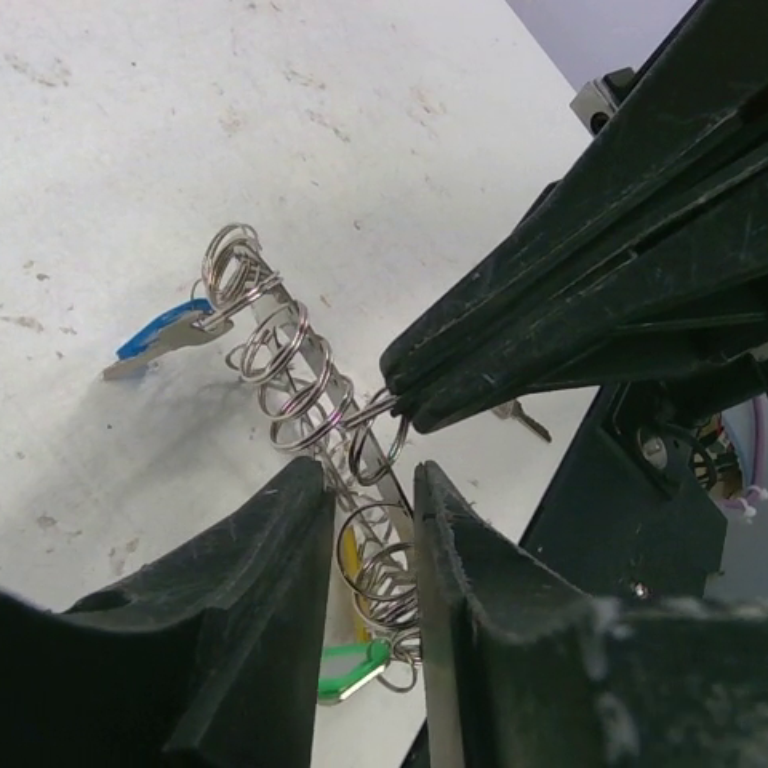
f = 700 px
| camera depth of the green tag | 26.0 centimetres. |
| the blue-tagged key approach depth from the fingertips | 8.6 centimetres. |
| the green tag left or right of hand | Left. |
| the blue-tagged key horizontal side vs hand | Left. |
